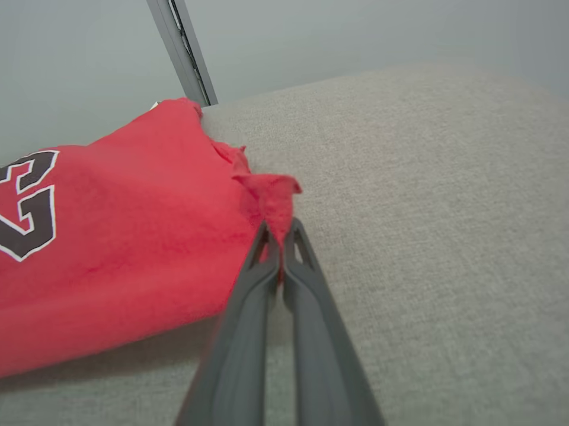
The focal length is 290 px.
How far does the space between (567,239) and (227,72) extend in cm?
61.5

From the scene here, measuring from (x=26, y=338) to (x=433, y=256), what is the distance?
0.669ft

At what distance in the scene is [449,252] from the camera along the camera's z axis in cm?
15.4

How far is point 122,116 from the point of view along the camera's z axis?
0.643 meters

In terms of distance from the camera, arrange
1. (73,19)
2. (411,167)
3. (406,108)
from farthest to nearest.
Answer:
(73,19) > (406,108) > (411,167)

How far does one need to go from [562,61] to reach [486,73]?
0.581 m

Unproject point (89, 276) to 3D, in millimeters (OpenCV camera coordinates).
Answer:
(-105, 34, 154)

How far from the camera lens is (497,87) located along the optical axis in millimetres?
271

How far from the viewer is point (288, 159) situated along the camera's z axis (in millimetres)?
234

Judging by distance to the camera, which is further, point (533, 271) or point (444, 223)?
point (444, 223)

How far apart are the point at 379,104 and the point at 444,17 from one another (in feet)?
1.515

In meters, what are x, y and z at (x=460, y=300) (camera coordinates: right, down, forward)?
(0.083, 0.042, 0.136)

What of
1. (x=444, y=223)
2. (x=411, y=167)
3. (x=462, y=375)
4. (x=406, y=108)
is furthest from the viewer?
(x=406, y=108)

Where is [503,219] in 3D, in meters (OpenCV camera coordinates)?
(0.125, 0.003, 0.163)

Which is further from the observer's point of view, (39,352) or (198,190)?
(198,190)

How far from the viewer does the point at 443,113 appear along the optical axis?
0.249m

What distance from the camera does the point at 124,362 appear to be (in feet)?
0.465

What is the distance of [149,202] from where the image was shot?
16.5 cm

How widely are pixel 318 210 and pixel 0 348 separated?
0.177m

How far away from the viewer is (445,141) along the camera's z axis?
0.725ft

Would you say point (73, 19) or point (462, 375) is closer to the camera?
point (462, 375)

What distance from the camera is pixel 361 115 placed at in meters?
0.269

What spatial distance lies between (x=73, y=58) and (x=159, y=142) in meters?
0.510
